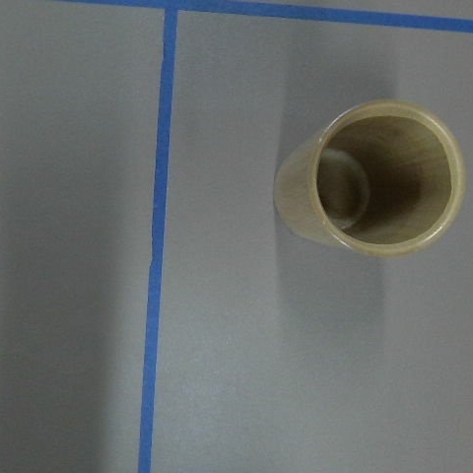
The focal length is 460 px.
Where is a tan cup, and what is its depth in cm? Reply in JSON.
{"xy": [374, 186], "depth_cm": 34.8}
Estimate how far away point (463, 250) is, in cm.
36.9
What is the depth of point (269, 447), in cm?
37.3
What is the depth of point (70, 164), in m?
0.356
